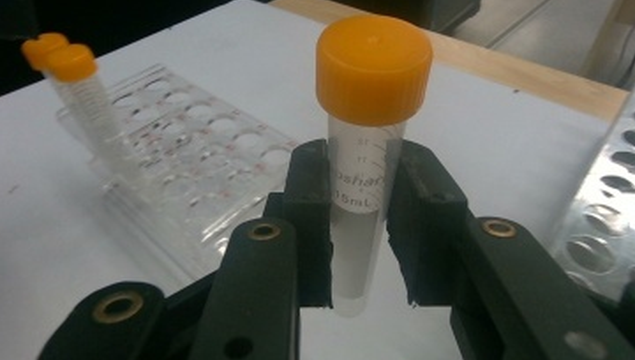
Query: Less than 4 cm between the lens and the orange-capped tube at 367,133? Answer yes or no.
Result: no
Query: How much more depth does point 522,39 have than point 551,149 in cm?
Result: Point 522,39 sits 156.3 cm further back.
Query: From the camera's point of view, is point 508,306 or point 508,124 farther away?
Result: Point 508,124 is deeper.
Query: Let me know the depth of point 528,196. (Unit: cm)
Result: Somewhere near 26.8 cm.
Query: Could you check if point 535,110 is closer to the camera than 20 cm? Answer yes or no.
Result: no
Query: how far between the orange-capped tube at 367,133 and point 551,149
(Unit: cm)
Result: Around 29.4 cm.
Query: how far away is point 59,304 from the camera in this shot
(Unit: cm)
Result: About 23.1 cm.
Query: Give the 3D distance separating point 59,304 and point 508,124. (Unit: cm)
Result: The distance is about 35.4 cm.
